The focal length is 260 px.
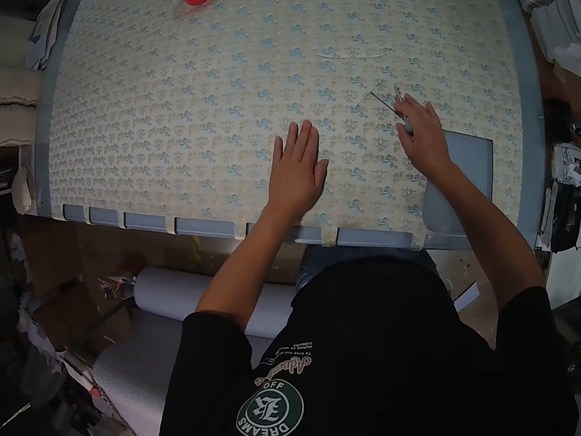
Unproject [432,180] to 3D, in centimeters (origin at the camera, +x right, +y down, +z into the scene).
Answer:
(25.9, -7.0, 41.1)

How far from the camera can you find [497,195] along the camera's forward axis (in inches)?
16.72

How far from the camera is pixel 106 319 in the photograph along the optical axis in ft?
5.657

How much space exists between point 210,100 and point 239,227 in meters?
0.285

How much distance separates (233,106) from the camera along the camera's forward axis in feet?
1.599

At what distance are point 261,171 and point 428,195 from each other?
13.70 inches

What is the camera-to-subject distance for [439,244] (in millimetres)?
489

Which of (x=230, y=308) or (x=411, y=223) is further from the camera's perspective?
(x=411, y=223)

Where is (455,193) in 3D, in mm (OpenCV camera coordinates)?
(284, -42, 374)

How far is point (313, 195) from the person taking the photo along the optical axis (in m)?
0.479

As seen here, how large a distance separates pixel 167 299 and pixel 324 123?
1.550 meters

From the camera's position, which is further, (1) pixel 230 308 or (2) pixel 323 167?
(2) pixel 323 167

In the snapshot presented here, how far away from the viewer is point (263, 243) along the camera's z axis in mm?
417

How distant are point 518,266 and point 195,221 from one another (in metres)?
0.640

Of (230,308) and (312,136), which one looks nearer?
(230,308)

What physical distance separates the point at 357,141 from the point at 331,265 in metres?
0.276

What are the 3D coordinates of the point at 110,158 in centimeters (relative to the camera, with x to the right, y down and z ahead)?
(-50.1, -16.4, 56.7)

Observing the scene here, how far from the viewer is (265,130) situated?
486 millimetres

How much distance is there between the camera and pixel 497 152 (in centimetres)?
41.0

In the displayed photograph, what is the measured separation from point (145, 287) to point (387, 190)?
158.7 cm

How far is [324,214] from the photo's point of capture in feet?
1.659
